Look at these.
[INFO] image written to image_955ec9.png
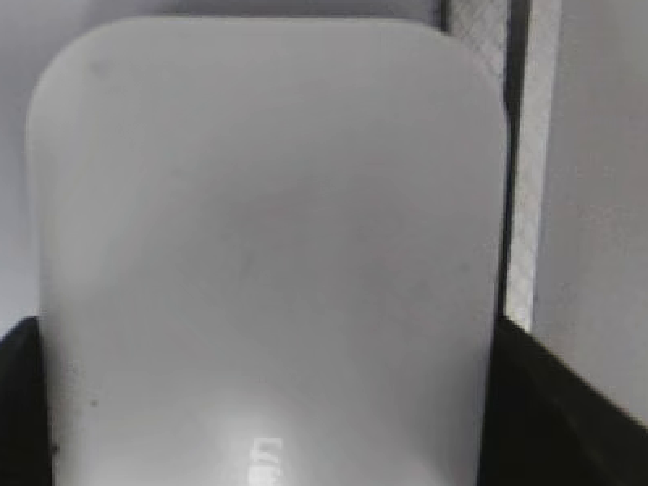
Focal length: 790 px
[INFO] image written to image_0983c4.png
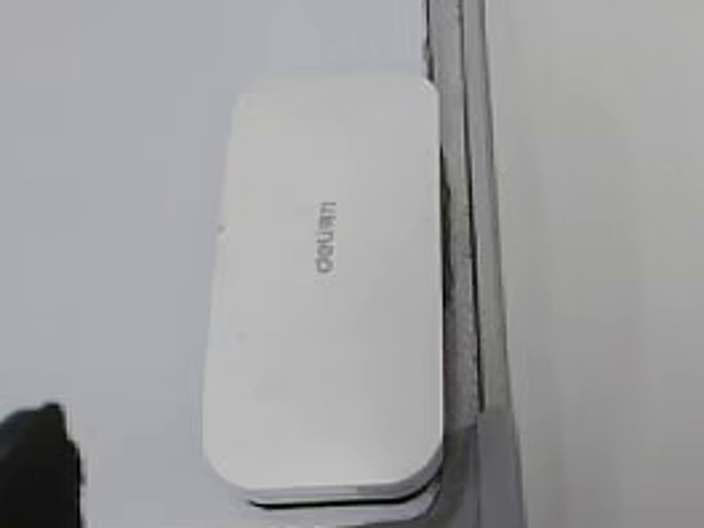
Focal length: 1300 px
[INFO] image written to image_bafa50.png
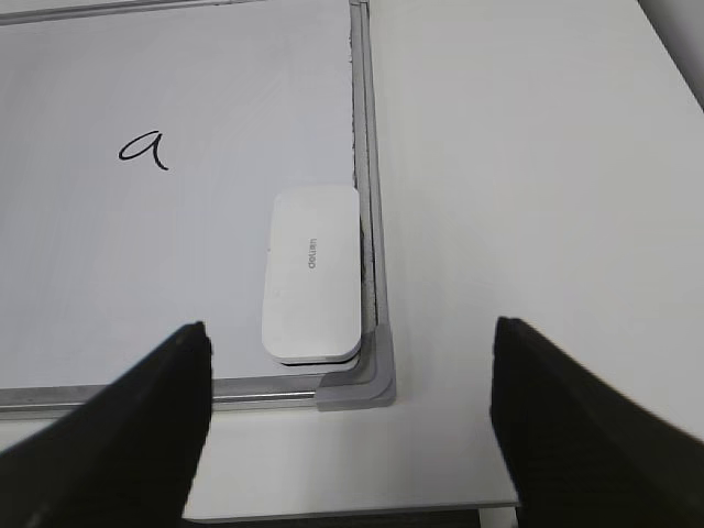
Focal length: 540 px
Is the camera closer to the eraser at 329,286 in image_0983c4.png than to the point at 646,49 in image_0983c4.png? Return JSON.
{"estimate": true}
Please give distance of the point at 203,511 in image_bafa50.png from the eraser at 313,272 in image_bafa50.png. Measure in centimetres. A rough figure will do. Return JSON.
{"estimate_cm": 15}
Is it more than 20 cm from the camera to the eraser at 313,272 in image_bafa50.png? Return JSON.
{"estimate": true}
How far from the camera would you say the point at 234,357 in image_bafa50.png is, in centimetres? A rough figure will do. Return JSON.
{"estimate_cm": 34}
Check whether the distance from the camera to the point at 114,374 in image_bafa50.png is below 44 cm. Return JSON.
{"estimate": true}
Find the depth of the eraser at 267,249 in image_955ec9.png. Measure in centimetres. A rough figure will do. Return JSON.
{"estimate_cm": 11}
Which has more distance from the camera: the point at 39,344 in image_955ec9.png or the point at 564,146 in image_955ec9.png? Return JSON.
{"estimate": "point at 564,146 in image_955ec9.png"}
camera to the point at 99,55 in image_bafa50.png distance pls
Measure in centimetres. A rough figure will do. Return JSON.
{"estimate_cm": 55}
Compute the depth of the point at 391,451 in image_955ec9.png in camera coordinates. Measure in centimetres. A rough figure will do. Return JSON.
{"estimate_cm": 11}
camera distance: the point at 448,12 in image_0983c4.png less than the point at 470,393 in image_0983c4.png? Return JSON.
{"estimate": false}
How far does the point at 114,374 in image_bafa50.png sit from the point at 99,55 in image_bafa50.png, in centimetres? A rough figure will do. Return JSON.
{"estimate_cm": 36}
